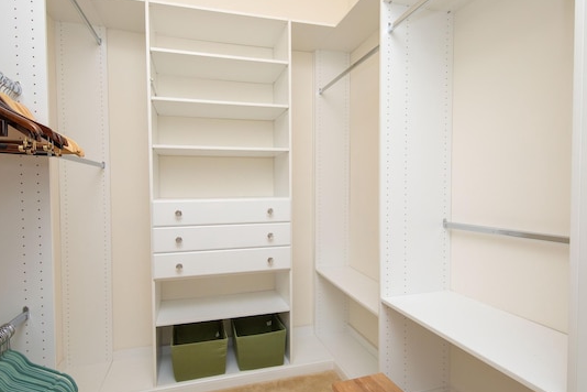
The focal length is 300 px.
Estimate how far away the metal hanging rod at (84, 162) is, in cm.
169.7
